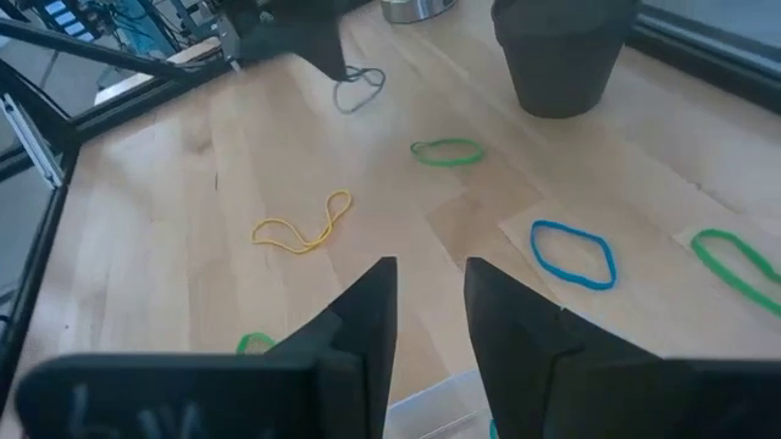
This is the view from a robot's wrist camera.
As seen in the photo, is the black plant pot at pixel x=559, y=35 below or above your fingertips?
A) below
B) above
B
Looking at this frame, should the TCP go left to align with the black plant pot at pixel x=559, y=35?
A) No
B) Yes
A
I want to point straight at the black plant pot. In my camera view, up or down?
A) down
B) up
B
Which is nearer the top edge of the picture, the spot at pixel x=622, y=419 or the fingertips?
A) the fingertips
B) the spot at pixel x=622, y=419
A
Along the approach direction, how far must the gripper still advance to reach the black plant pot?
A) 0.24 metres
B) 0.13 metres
A
